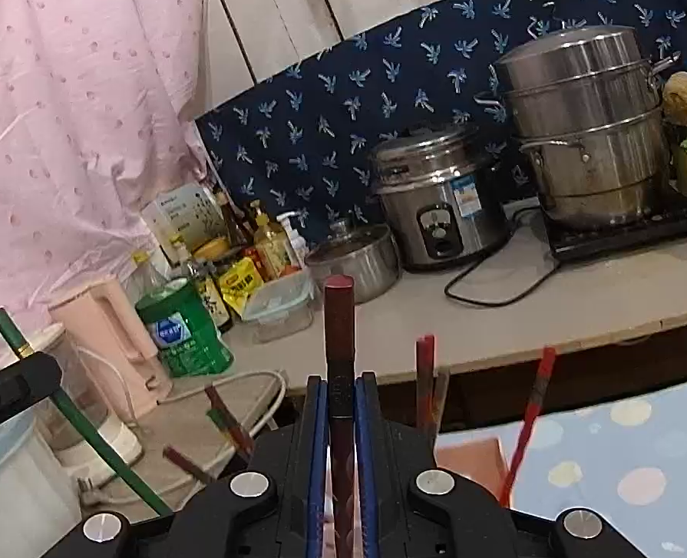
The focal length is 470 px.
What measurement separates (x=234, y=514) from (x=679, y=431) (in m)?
0.487

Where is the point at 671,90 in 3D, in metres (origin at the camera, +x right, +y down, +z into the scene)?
(0.600, -0.342, 0.669)

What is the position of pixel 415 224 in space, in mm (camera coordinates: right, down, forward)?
(137, -104, 898)

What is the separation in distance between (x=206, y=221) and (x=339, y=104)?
1.551ft

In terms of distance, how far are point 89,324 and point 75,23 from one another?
741mm

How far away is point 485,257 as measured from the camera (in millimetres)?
912

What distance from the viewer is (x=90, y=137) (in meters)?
0.956

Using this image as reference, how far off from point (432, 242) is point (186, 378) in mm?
529

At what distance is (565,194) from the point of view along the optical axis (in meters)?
0.714

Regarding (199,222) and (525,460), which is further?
(199,222)

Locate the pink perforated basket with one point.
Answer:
(464, 461)

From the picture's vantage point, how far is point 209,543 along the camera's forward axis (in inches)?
2.47

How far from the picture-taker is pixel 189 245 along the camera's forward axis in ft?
3.824

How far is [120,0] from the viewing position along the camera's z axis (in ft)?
3.096

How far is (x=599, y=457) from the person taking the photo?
0.407 metres

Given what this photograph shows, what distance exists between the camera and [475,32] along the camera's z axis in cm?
93.7

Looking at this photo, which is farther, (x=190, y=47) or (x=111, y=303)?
(x=190, y=47)
